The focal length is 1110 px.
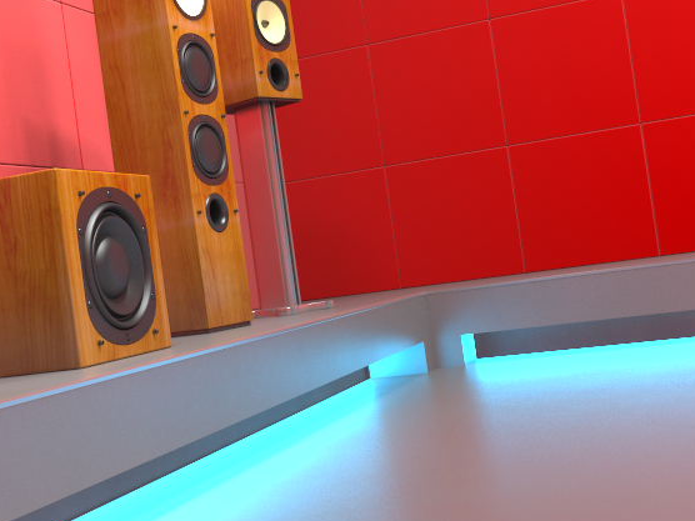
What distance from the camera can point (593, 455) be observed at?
1874mm

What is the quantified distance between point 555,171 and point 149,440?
2813mm

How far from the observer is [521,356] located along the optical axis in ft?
12.0

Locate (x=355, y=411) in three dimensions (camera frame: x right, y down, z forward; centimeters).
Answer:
(2, 38, 282)

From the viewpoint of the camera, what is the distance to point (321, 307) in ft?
10.9

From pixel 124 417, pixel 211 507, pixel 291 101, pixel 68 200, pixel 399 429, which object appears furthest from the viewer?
pixel 291 101

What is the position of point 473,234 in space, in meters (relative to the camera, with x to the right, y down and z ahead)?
(0.49, -0.10, 4.39)

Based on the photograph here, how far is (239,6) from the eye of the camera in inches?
127

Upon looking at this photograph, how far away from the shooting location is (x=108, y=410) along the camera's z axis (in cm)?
167

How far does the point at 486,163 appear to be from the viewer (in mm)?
4360

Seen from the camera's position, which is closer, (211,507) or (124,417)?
(124,417)

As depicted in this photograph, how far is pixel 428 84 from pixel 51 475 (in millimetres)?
3161

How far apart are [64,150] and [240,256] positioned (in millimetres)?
666

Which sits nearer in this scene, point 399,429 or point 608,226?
point 399,429

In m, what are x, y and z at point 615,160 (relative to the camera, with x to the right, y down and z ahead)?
(1.01, -0.38, 4.22)

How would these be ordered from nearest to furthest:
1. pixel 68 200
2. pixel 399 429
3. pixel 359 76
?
pixel 68 200 < pixel 399 429 < pixel 359 76

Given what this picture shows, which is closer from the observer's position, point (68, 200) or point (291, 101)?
point (68, 200)

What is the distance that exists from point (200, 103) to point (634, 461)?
148cm

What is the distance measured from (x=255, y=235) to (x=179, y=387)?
4.86ft

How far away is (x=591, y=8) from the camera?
4222 mm

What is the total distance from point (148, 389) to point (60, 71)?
164cm

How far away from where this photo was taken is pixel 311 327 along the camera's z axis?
8.44 ft

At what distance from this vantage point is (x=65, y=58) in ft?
10.5
